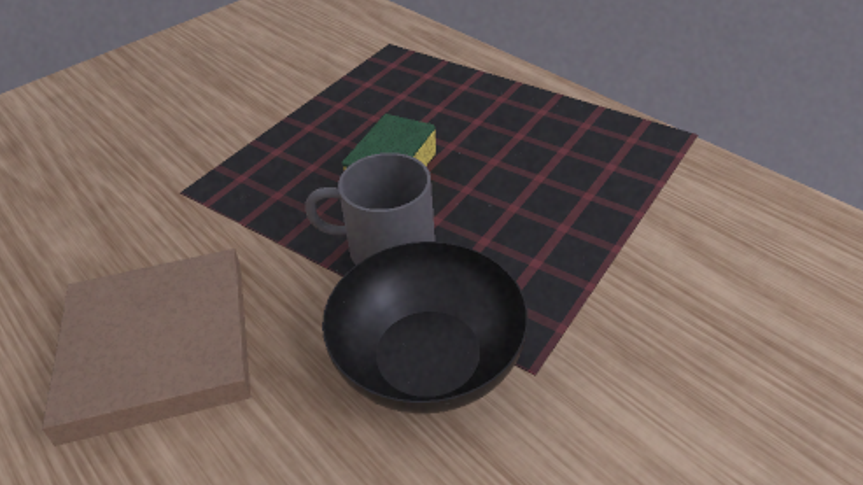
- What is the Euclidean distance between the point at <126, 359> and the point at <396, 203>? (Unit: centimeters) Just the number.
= 28.0
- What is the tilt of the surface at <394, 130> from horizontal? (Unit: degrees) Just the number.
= 0
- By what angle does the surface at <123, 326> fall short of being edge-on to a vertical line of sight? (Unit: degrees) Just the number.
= 90
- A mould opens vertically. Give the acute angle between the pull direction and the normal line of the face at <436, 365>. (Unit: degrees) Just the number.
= 0
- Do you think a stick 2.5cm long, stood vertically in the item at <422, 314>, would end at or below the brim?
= yep
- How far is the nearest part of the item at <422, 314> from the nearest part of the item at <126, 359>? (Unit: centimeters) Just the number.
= 7.0
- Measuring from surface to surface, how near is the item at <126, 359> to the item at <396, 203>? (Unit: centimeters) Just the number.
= 7.4
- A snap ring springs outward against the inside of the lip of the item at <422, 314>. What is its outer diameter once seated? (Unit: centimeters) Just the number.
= 15.8
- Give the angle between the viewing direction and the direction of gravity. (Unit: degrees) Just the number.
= 46
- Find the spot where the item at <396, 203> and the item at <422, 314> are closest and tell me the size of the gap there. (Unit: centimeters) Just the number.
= 1.2
